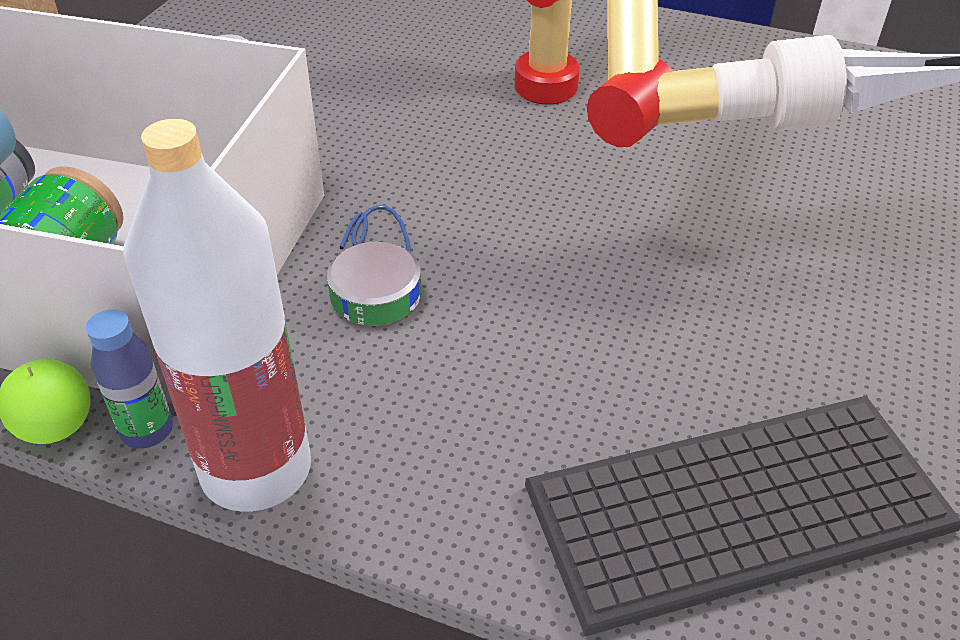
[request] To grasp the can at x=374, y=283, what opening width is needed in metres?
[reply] 0.082 m.
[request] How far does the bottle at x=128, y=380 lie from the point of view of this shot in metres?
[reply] 0.714 m.
